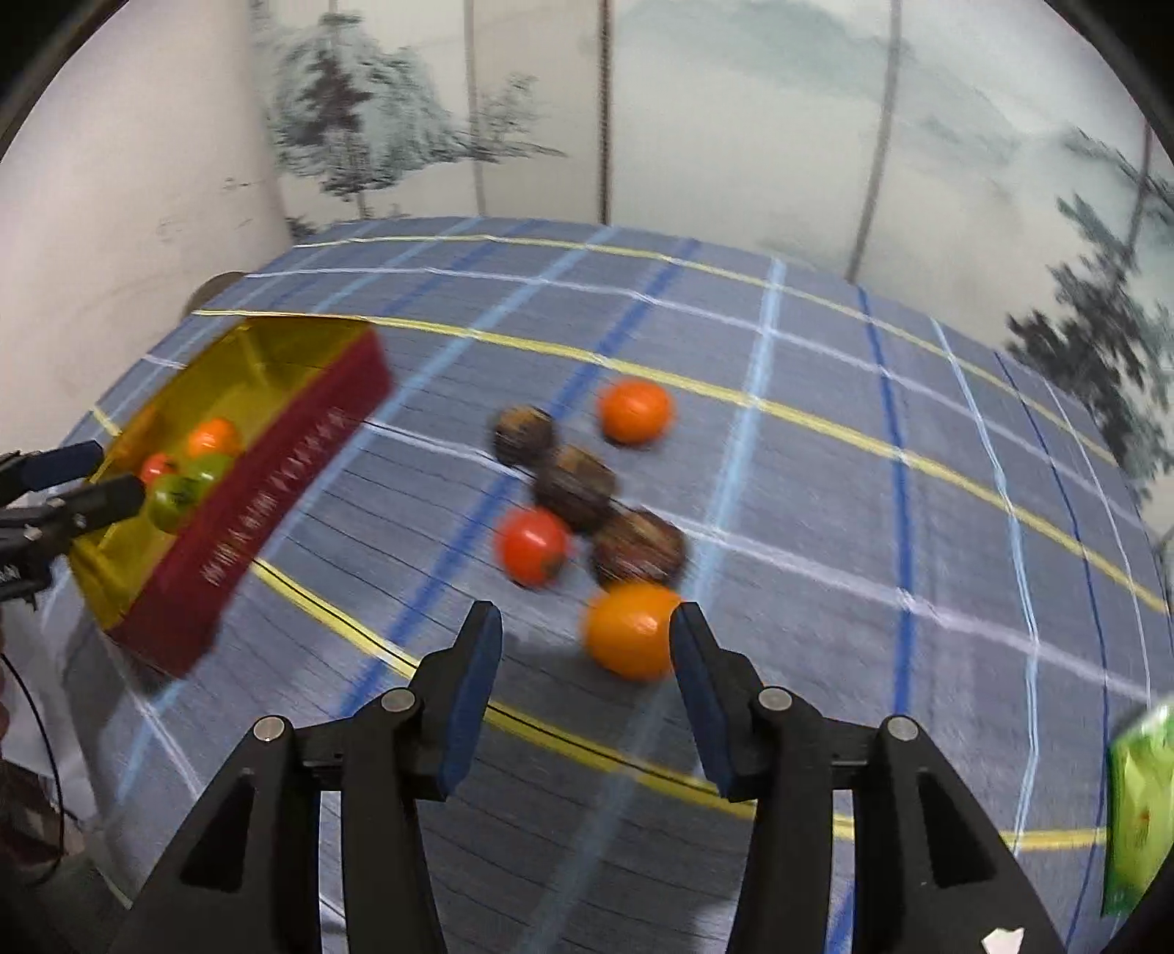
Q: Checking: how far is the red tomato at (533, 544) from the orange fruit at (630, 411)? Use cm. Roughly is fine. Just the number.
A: 9
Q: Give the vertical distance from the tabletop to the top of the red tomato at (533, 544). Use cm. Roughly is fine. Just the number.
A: 3
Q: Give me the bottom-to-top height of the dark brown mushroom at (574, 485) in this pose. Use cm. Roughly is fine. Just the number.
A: 3
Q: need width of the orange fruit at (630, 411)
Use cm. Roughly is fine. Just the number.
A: 4
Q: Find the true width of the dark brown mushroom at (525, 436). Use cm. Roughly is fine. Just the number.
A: 3
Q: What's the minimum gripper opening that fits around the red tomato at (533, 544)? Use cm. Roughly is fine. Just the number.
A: 3
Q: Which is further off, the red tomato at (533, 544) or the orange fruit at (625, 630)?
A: red tomato
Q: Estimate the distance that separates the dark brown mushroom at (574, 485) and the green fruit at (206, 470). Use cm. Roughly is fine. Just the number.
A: 21
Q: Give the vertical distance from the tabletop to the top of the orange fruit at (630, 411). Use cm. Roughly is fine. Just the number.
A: 3
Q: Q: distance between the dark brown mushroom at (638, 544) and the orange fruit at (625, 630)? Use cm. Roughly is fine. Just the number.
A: 4
